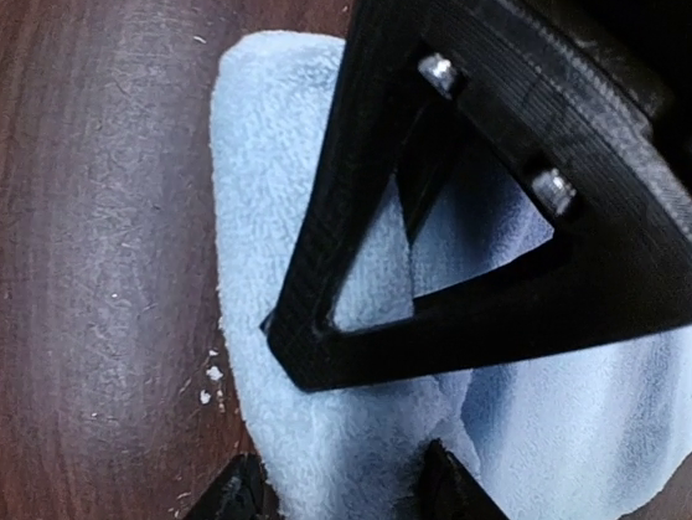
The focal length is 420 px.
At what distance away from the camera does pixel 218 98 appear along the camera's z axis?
0.273 ft

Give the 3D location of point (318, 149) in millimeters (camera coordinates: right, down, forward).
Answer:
(-5, -21, 78)

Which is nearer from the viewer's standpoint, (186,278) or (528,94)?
(528,94)

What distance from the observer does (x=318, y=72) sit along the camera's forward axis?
0.078 meters

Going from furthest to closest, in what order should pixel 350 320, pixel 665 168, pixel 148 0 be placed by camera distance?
pixel 148 0 > pixel 350 320 > pixel 665 168

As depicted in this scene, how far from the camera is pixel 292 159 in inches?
3.10

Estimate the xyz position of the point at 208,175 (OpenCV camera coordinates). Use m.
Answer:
(-0.038, -0.023, 0.112)

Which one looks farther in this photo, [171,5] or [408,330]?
[171,5]

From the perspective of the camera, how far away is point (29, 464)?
3.95 inches

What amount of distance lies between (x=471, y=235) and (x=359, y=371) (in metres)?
0.059

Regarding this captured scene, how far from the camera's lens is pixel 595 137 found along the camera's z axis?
38 mm

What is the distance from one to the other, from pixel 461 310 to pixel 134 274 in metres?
0.091

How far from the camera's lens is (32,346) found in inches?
3.99

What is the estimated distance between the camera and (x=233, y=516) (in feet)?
0.221

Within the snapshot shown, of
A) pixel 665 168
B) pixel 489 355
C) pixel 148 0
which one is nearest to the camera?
pixel 665 168

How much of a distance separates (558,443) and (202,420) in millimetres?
116

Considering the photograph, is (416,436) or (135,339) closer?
(416,436)

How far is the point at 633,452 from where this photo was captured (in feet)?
0.424

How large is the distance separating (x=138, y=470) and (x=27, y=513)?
5.4cm

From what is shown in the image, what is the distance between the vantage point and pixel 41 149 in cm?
10.0

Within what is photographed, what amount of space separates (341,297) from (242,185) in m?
0.030

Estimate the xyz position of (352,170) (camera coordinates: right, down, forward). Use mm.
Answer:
(1, -14, 64)
